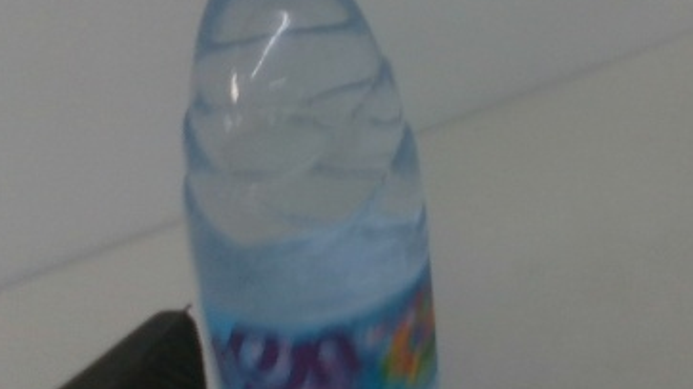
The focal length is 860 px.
Input: Gripper aimed at the bottle at x=306, y=206, within 1.8 centimeters?
Output: no
Input: Please tell me the depth of the bottle at x=306, y=206 as seen from the camera. In cm, please.
Output: about 22.3 centimeters
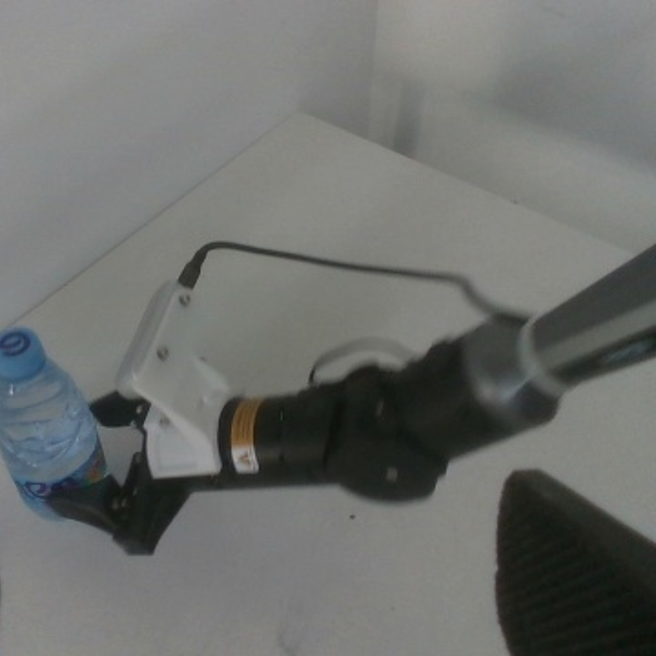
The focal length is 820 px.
Input: Please tell me the depth of the blue cap at x=13, y=348 as seen from the camera. In cm, please.
Output: about 48.9 centimeters
